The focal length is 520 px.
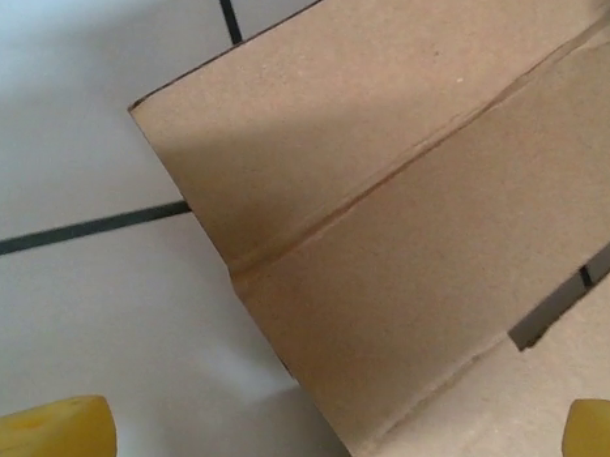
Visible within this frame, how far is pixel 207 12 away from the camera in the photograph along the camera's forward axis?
167 mm

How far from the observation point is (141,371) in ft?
0.454

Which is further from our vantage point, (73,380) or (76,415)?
(73,380)

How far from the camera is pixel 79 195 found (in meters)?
0.145

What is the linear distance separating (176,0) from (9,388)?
0.121 m

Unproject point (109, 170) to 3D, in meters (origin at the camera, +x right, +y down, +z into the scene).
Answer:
(-0.055, -0.016, 0.148)

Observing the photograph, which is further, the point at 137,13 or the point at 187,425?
the point at 137,13

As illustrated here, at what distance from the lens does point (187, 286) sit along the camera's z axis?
146 mm

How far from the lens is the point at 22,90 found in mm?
147

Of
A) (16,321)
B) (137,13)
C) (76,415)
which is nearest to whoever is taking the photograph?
(76,415)

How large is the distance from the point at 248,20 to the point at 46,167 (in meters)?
0.078

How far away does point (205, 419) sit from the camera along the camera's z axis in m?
0.140

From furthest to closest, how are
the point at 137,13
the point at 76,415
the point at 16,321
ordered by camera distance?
the point at 137,13 → the point at 16,321 → the point at 76,415

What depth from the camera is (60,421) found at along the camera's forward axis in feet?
0.266

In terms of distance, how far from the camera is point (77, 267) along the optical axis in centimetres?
14.0

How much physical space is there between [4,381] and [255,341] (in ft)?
0.206

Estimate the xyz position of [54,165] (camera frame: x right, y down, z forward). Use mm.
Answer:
(-69, -17, 145)

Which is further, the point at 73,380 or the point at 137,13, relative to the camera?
the point at 137,13

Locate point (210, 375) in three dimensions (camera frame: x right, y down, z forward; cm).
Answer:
(-2.6, 4.0, 14.3)

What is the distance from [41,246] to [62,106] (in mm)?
40

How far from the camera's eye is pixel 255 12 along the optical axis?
0.172 m

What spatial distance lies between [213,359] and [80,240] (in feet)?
0.158

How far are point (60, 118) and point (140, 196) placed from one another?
1.22 inches
